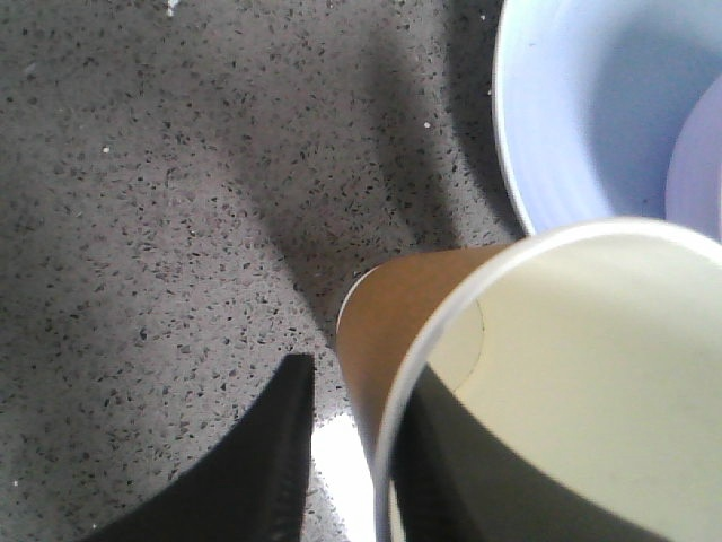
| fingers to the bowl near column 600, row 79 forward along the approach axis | 12 centimetres |
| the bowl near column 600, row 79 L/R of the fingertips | right |
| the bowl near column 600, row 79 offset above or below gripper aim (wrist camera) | 5 centimetres up |
